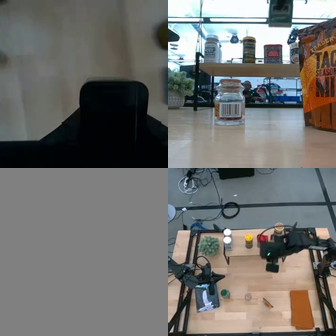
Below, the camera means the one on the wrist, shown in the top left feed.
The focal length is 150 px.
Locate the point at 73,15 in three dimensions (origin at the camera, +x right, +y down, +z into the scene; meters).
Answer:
(-0.024, -0.166, 0.368)

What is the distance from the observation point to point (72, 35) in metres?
0.367

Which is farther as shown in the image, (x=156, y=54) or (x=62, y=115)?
(x=62, y=115)

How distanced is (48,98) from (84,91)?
29.7 cm

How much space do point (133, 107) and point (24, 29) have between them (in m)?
0.346

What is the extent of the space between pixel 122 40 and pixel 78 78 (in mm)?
151

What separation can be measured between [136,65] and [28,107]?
0.255 m

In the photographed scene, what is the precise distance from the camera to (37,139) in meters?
0.357

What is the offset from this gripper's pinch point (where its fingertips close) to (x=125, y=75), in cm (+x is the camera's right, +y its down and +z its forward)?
(9.1, -4.0, 28.2)

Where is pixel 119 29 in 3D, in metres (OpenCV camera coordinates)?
(0.091, -0.141, 0.387)

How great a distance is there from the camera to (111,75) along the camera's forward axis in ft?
1.260

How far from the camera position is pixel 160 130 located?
0.066m

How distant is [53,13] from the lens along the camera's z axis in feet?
1.182

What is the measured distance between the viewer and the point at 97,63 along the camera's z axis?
0.378 meters

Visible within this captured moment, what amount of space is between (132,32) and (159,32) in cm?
4.7

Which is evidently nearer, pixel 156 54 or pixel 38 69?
pixel 156 54

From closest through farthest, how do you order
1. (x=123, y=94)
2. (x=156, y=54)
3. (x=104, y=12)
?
(x=123, y=94) → (x=156, y=54) → (x=104, y=12)

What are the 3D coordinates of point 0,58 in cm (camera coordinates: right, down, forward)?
(-16.3, -5.1, 30.5)

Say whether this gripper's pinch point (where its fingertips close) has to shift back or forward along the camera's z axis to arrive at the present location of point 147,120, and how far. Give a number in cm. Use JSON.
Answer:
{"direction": "back", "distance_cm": 3.2}

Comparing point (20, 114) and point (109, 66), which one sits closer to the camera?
point (20, 114)

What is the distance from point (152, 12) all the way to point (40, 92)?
27.9 centimetres

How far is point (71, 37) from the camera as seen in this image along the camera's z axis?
36.7 cm

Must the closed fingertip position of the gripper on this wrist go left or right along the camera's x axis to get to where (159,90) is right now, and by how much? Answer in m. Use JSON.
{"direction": "right", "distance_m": 0.110}

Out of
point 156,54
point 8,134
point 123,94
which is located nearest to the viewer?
point 123,94

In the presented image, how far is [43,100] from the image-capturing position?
358mm

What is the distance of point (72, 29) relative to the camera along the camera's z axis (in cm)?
36.7

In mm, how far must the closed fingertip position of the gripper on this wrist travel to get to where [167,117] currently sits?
193
